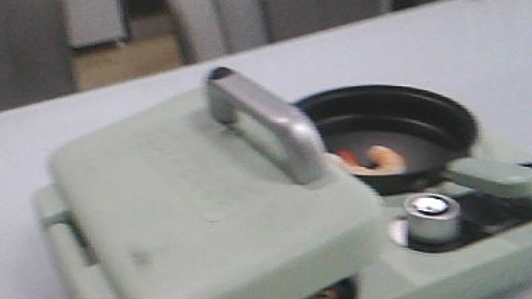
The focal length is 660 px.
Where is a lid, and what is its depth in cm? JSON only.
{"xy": [212, 222], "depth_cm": 39.8}
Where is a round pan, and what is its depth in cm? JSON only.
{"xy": [415, 123], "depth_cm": 59.1}
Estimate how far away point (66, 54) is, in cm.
143.8
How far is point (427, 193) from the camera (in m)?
0.487
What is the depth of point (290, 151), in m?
0.399
